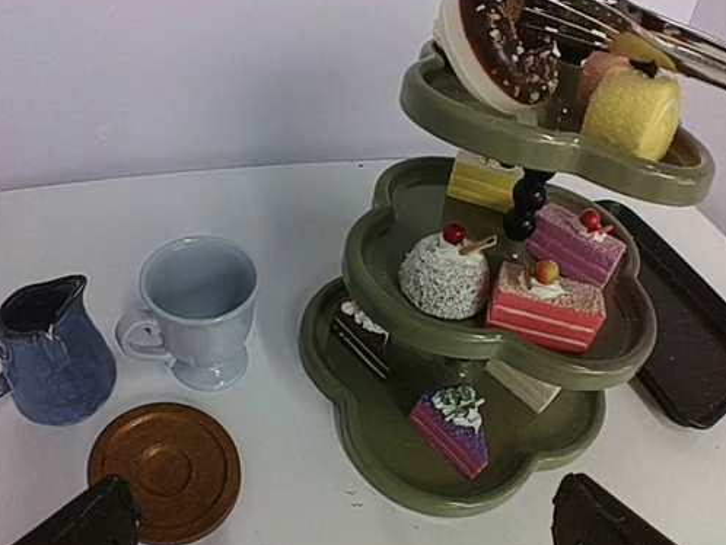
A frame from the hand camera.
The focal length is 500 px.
From the viewpoint of this shot, is the surface at (579, 523) under 21 cm away?
A) No
B) Yes
B) Yes
How much distance separates the camera from the chocolate doughnut located at (497, 42)?
A) 19.1 cm
B) 35.3 cm
C) 10.4 cm
D) 65.1 cm
A) 19.1 cm
Check whether the surface at (315, 308) lies at a greater depth than the surface at (403, 238).
A) No
B) Yes
B) Yes
How far is the chocolate doughnut located at (497, 42) located from the dark-blue cup located at (44, 351)?
A) 50.9 cm
B) 32.8 cm
B) 32.8 cm
Quick one: the surface at (333, 177) or the surface at (360, 531), which is farther out from the camera?
A) the surface at (360, 531)
B) the surface at (333, 177)
B) the surface at (333, 177)
Say how far the surface at (360, 531) is from the surface at (427, 82).
A) 6.6 cm
B) 60.4 cm
C) 13.8 cm
D) 28.9 cm
D) 28.9 cm
which one is more distant the surface at (634, 251) or the dark-blue cup located at (44, 351)
A) the surface at (634, 251)
B) the dark-blue cup located at (44, 351)
A) the surface at (634, 251)
Work out how far the surface at (427, 82) is from the camera's viewpoint.
A) 11.5 cm
B) 25.2 cm
C) 17.0 cm
D) 7.8 cm
B) 25.2 cm
